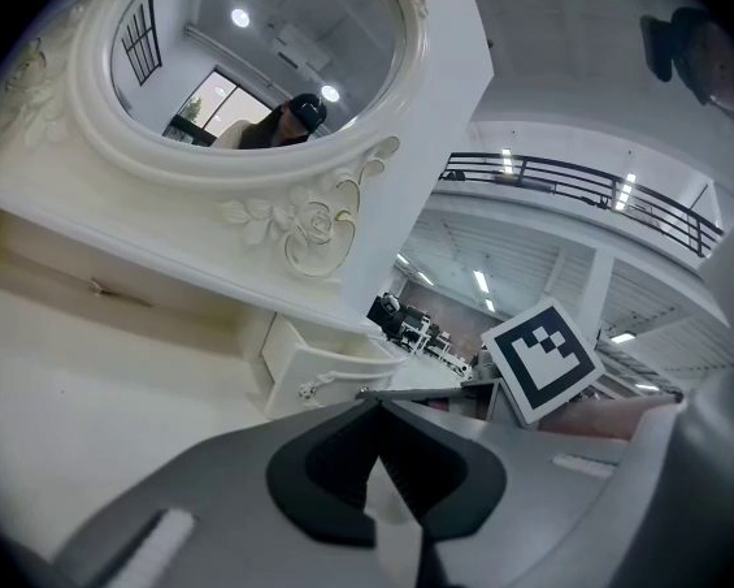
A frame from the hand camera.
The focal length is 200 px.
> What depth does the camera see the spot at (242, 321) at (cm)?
Roughly 23.7 centimeters.
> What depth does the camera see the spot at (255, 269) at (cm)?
Roughly 27.1 centimeters.
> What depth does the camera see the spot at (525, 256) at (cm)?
Roughly 259.5 centimeters.
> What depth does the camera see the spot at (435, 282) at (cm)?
Roughly 470.3 centimeters.
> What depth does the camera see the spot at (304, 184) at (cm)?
Roughly 26.9 centimeters.
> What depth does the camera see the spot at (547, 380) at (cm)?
Roughly 8.7 centimeters.
